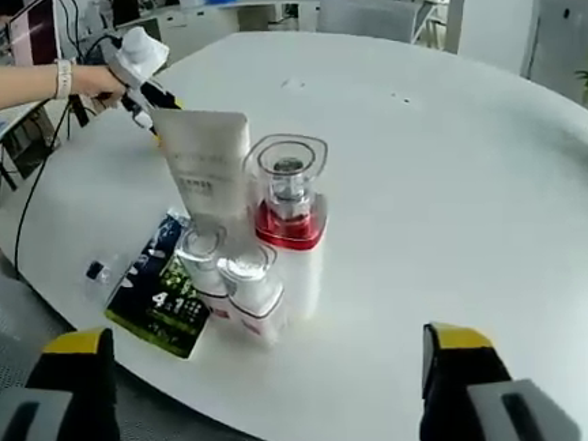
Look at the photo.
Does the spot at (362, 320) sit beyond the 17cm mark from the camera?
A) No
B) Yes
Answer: B)
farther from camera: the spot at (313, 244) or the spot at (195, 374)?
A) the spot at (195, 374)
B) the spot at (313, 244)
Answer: A)
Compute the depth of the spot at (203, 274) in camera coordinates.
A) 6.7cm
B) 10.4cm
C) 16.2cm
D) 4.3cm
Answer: C)
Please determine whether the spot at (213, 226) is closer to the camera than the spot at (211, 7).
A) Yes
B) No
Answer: A)
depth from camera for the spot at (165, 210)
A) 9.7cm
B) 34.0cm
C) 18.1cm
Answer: B)
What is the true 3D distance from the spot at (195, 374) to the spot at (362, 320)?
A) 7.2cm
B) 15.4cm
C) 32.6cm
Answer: B)
